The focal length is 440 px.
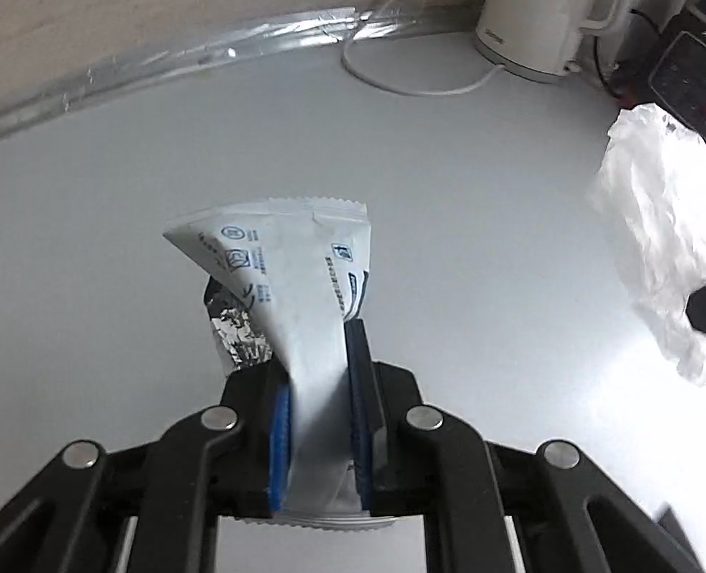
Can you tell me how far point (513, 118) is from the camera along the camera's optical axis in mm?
440

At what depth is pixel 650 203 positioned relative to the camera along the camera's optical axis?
0.400ft

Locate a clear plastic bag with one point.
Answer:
(665, 209)

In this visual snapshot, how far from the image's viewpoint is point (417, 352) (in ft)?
0.919

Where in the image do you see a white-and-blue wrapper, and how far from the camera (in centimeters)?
(298, 281), 11.2 centimeters

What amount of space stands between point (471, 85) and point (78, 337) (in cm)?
46.0

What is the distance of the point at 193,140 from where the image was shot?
0.361 m

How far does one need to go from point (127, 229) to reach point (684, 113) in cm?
61.7

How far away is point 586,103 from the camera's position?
49.3cm

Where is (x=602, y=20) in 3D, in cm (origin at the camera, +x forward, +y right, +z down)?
(39.6, 30.7, -30.1)

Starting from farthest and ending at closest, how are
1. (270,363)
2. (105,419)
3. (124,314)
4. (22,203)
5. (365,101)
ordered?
(365,101)
(22,203)
(124,314)
(105,419)
(270,363)

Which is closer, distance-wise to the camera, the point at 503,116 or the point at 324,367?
the point at 324,367

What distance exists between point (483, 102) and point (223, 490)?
47.8cm

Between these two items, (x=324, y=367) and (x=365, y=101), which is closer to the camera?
(x=324, y=367)

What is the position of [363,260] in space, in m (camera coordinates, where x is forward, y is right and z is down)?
(0.126, 0.003, -0.007)

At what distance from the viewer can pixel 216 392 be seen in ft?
0.817

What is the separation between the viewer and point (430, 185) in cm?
36.4

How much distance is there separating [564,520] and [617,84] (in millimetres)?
642

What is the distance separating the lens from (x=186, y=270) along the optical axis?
0.952ft
